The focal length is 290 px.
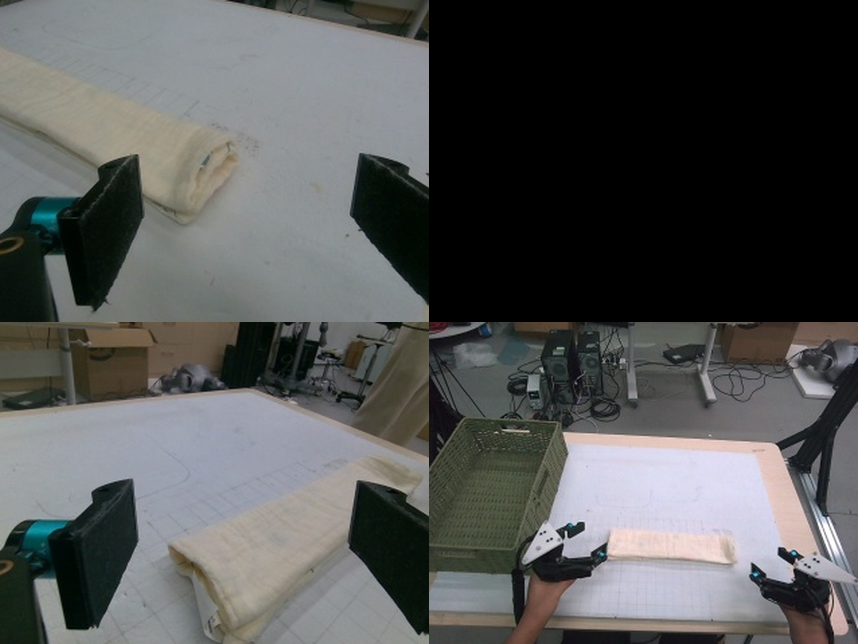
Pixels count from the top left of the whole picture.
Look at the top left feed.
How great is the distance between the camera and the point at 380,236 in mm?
86

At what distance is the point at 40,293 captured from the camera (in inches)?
2.19

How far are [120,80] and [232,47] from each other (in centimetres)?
14.5

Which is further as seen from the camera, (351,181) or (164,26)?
(164,26)

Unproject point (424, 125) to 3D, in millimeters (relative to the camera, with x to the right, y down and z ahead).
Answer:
(188, -32, 258)

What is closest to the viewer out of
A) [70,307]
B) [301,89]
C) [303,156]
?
[70,307]

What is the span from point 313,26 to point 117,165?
41.5 centimetres

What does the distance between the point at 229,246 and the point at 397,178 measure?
4.39 inches

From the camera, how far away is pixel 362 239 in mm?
177

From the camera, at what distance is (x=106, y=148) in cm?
20.5

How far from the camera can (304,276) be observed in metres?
0.16

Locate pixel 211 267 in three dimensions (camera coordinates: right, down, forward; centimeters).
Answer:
(-0.2, 5.9, 16.2)

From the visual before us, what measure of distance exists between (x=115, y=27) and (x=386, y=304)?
41.9 centimetres

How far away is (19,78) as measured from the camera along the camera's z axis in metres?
0.27

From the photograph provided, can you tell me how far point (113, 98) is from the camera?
0.803 feet

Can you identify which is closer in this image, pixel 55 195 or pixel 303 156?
pixel 55 195

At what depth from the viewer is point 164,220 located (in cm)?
18.3
